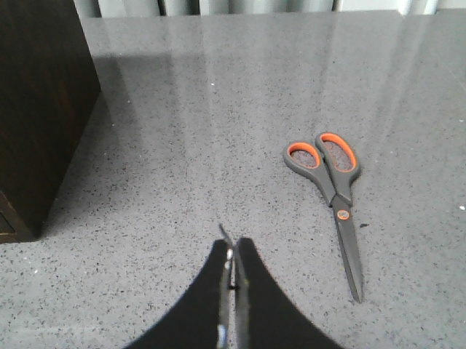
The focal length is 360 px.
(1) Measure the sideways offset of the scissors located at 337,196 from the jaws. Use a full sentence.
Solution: The horizontal offset in the image from the tool tip to the scissors located at 337,196 is 10.2 centimeters right.
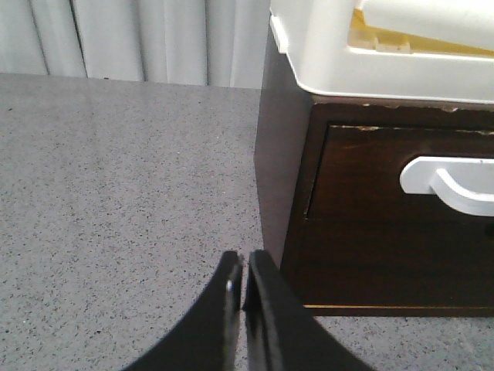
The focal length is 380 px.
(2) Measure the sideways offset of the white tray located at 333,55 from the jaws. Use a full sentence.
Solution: The horizontal offset in the image from the tool tip to the white tray located at 333,55 is 5.1 centimeters right.
